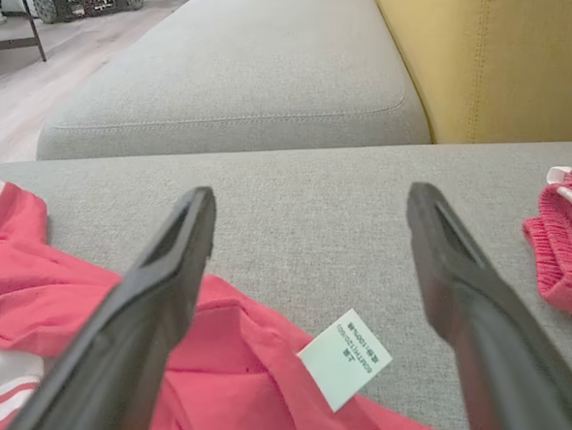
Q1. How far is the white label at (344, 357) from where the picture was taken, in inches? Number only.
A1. 7

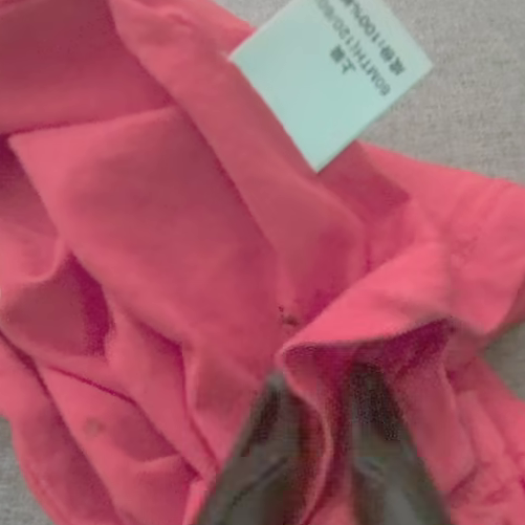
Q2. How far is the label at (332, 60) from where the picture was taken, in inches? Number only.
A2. 4

